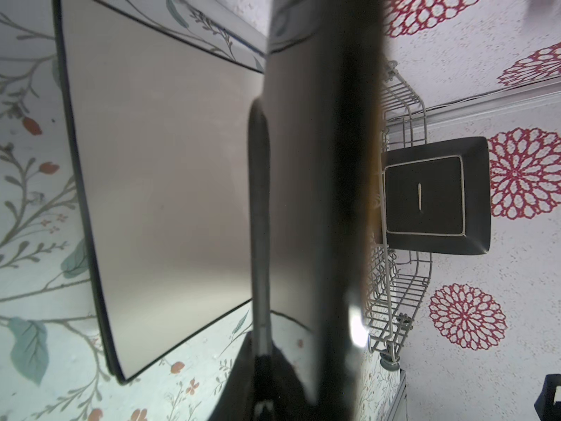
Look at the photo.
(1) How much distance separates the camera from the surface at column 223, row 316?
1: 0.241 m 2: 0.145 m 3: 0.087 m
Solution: 1
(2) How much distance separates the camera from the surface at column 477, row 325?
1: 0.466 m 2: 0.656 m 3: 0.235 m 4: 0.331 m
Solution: 2
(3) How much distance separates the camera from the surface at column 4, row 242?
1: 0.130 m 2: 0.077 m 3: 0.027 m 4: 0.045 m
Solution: 1
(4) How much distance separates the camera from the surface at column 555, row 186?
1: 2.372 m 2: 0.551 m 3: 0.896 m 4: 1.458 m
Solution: 2
